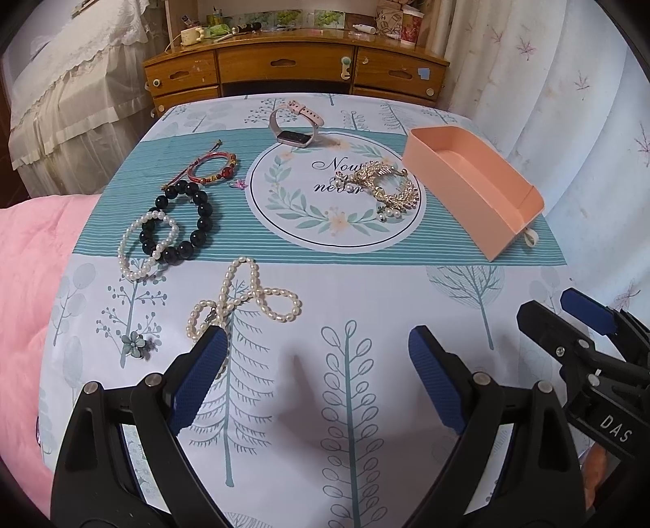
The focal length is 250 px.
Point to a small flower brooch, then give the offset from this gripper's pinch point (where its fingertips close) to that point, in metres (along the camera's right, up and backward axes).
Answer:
(137,344), offset (-0.146, -0.037, -0.022)

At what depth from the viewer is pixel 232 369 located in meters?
0.16

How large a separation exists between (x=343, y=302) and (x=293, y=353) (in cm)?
5.5

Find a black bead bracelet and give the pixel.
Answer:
(183, 223)

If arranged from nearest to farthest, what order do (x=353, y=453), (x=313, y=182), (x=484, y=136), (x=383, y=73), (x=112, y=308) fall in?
(x=353, y=453)
(x=112, y=308)
(x=313, y=182)
(x=484, y=136)
(x=383, y=73)

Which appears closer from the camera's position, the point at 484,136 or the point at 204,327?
the point at 204,327

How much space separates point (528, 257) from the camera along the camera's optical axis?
0.735ft

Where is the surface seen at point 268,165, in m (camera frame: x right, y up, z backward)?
(-0.059, 0.107, -0.277)

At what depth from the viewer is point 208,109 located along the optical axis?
37.3cm

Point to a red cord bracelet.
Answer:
(213, 167)

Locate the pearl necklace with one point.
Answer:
(244,297)

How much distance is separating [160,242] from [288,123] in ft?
0.82

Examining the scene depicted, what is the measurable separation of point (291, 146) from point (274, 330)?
0.23 meters

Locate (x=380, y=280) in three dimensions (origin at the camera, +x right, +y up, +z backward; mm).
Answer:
(51, -21, -201)

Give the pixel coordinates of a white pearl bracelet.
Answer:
[146, 248]

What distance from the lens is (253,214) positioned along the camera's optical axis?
0.23 m

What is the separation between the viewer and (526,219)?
0.828 feet

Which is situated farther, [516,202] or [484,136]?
[484,136]

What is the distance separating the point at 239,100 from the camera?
0.39 m

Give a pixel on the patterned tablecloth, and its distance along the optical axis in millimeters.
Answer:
[366, 284], 199 millimeters

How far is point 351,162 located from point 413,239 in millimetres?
124

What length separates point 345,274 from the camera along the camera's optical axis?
0.665 ft

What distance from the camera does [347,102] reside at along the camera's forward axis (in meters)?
0.39
